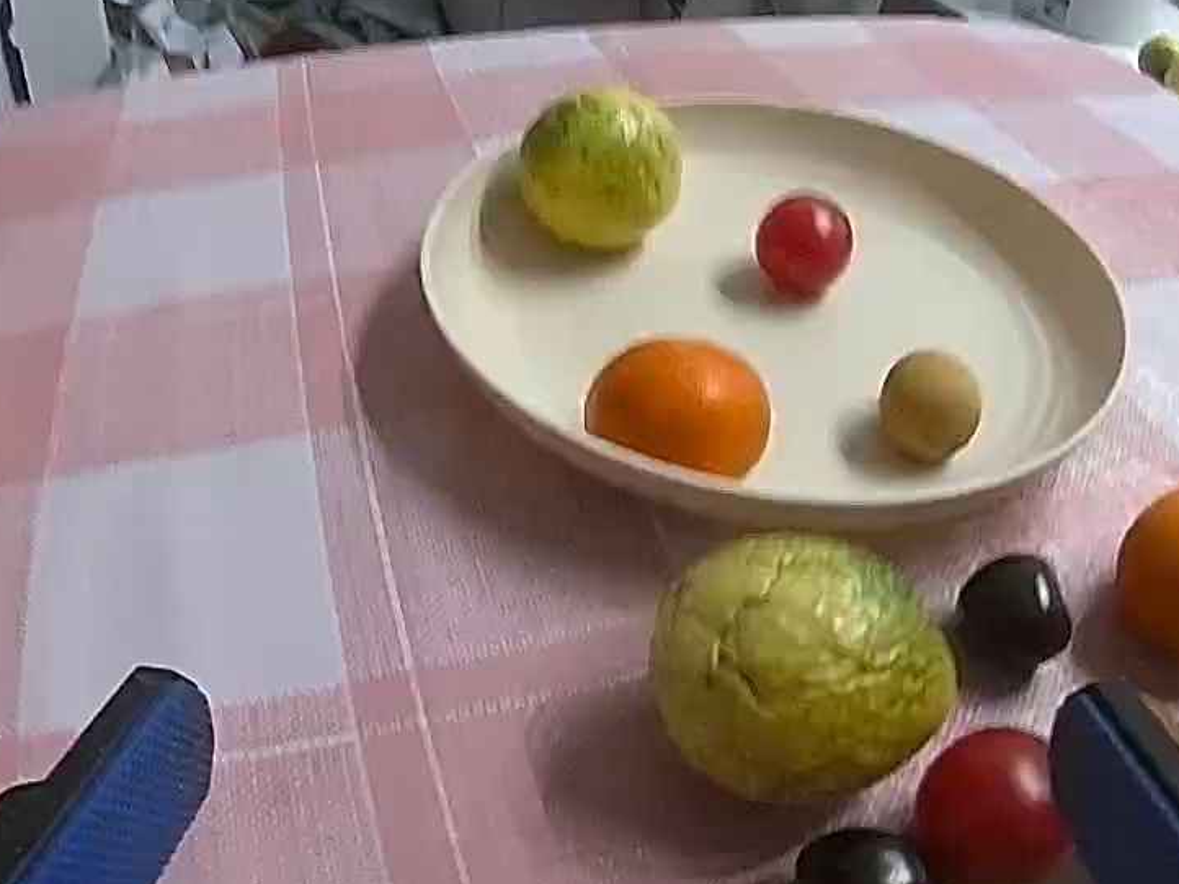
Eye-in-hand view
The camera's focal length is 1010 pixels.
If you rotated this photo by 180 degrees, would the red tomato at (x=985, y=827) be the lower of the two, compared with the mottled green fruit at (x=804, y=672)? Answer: no
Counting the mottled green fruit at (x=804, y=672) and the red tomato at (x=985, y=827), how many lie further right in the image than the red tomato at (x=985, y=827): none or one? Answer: none
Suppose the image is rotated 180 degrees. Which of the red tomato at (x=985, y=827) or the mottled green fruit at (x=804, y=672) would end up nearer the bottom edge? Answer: the mottled green fruit
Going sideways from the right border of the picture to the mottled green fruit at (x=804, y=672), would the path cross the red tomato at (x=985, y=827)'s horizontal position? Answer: yes
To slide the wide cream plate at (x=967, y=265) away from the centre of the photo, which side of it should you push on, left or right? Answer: left
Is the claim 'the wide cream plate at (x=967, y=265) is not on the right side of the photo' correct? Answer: no
